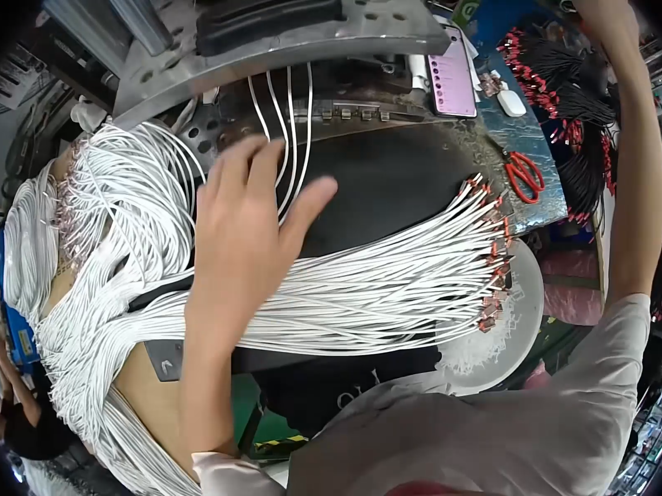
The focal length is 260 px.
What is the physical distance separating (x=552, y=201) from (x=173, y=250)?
563 mm

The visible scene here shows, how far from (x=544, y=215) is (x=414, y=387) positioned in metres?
0.411

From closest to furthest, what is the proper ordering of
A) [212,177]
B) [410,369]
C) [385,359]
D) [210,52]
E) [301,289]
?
[210,52] < [212,177] < [301,289] < [410,369] < [385,359]

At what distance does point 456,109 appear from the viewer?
11.43 inches

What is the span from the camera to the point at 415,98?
304 millimetres

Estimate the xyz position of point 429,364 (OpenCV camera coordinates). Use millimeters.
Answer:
(218, 258, 494)

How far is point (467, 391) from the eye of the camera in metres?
0.649

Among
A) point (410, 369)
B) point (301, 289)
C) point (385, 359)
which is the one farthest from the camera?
point (385, 359)

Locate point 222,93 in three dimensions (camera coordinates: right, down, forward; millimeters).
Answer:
(-149, -214, 279)

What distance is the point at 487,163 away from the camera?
0.304 m

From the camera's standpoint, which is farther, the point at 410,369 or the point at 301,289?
the point at 410,369

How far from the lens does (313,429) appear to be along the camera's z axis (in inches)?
18.55

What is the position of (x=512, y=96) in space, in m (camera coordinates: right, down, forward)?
(0.309, -0.266, 0.294)

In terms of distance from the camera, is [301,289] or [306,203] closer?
[306,203]

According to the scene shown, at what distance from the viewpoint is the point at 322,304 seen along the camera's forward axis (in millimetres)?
260

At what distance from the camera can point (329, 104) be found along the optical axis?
0.283m

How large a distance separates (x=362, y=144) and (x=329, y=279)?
0.176 m

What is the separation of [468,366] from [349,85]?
885mm

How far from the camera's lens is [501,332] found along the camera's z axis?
721mm

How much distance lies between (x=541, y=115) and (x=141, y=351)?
93.0 cm

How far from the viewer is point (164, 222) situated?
0.216 metres

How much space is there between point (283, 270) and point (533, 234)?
1312 millimetres
